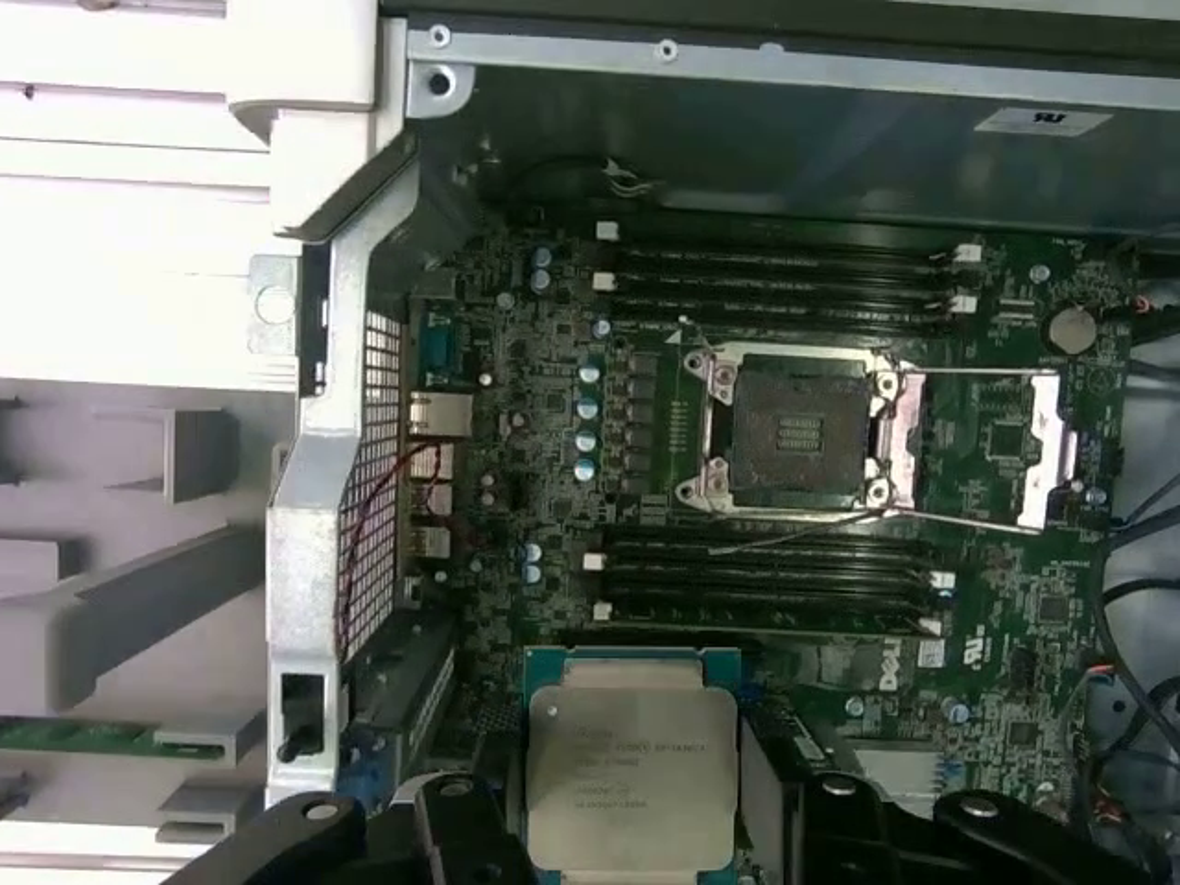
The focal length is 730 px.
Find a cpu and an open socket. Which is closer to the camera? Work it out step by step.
Cpu: at (631, 753), depth ≈ 14.6 cm
Open socket: at (797, 430), depth ≈ 31.6 cm
Comparison: 14.6 < 31.6
Closer to the camera: cpu
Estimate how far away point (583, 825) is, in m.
0.15
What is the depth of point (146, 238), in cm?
32.1
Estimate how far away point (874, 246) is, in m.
0.31
